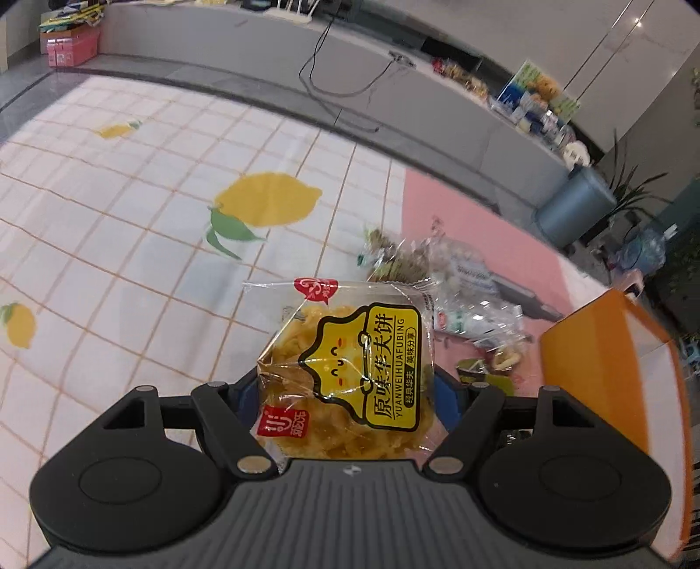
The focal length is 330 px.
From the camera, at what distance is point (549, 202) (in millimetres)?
1396

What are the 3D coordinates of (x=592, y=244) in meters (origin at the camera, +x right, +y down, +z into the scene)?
(1.546, -0.318, 1.668)

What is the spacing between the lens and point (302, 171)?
1.091 feet

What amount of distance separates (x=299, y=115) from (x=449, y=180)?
683 mm

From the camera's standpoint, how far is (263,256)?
262 mm

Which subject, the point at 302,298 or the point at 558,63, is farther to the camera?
the point at 558,63

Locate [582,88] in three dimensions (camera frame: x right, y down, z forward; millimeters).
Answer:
(1198, -1066, 1122)

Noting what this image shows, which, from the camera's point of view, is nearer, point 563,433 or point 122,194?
point 563,433

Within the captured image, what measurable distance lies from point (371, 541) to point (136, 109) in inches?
18.28

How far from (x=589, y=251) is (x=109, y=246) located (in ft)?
7.202

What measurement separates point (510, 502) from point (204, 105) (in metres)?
0.463

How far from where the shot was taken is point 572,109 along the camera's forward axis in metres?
1.218

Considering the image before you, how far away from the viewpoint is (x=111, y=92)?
0.977ft

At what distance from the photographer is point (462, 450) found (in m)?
0.063

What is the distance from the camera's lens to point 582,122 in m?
1.281

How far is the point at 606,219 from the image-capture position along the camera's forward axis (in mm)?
1462

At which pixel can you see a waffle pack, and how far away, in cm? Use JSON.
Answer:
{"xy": [350, 372], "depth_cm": 12.7}

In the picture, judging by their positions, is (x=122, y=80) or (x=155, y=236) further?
(x=122, y=80)

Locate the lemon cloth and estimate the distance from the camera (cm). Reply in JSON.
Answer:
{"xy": [131, 228], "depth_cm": 22.5}
